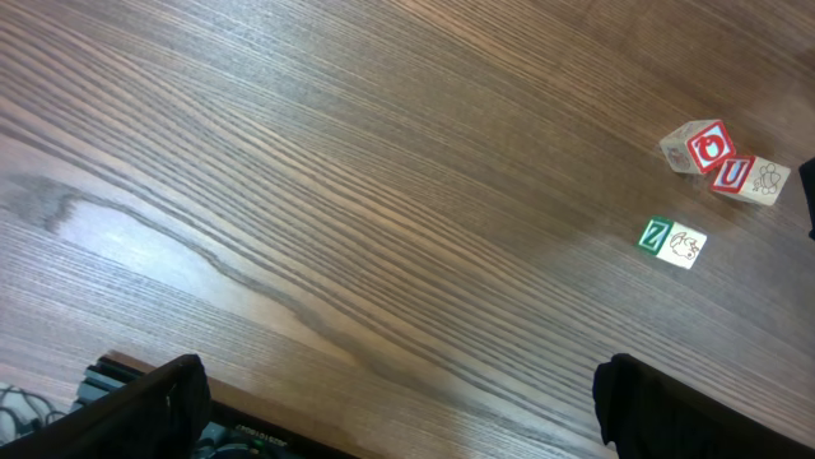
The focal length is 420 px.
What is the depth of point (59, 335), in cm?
33.7
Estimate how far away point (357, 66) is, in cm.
30.6
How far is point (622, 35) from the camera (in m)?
0.310
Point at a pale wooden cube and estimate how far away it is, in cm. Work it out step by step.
Location: (697, 147)
Endpoints: (686, 124), (709, 172)
Size in the image = sqrt((709 - 686)**2 + (172 - 124)**2) = 53 px
Physical size ~ 4.1 cm
Depth = focal length * physical size / size in the image = 420 * 4.1 / 53 = 32.5 cm
